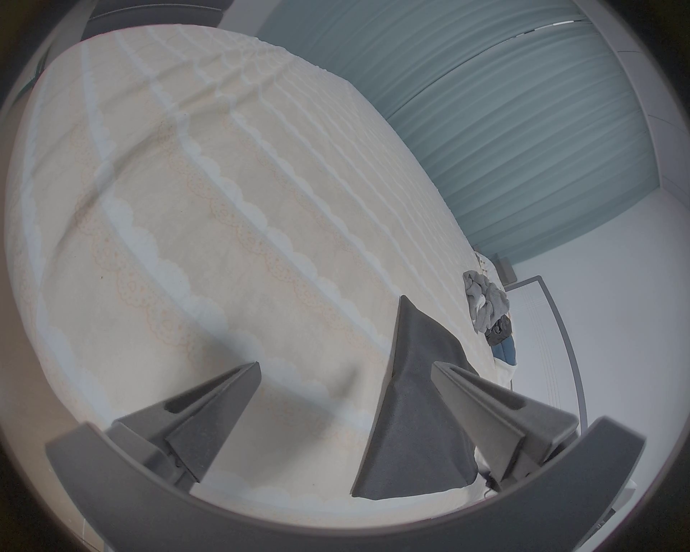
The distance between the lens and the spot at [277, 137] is 188 millimetres.
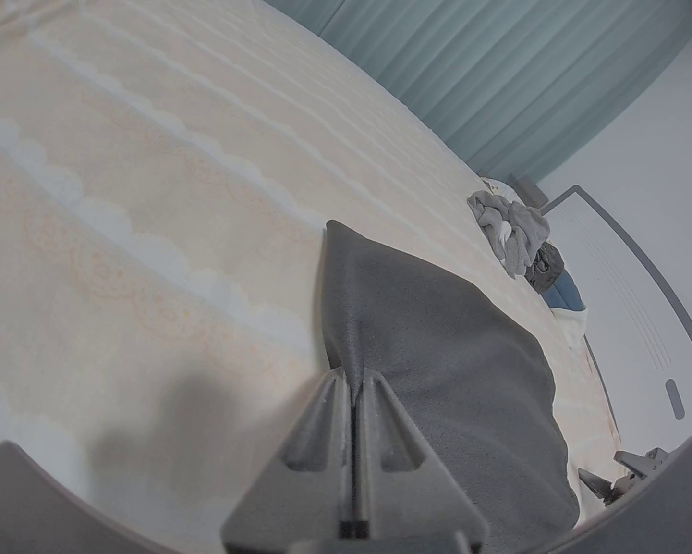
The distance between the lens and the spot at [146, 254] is 82 millimetres.
